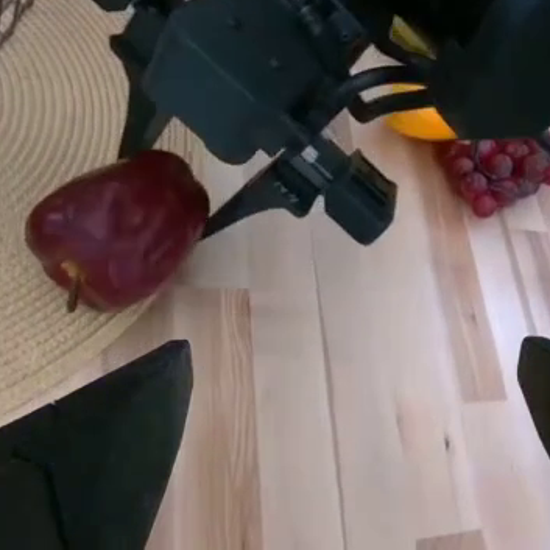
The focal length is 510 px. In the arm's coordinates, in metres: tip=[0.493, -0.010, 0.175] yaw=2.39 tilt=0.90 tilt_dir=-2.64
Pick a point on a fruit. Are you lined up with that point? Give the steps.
Fruit: at (112, 229)
Going straight down, the gripper lands at: (204, 467)
Gap right in the image ≈ -0.061 m
Gap up in the image ≈ 0.087 m
Image right, in the arm's axes = (cos(yaw), sin(yaw)) = (cos(2.39), sin(2.39)) = (-0.731, 0.683)
Image up, in the arm's axes = (-sin(yaw), cos(yaw)) = (-0.683, -0.731)
Move = gap right × image right + gap up × image up = -0.061 × (-0.731, 0.683) + 0.087 × (-0.683, -0.731) = (-0.015, -0.105) m
New position = tip + move = (0.493, -0.010) + (-0.015, -0.105) = (0.478, -0.115) m
Distance to move = √((-0.015)² + (-0.105)²) = 0.106 m
Lined up (within 0.02 m)? 0.106 ≥ 0.02, so no
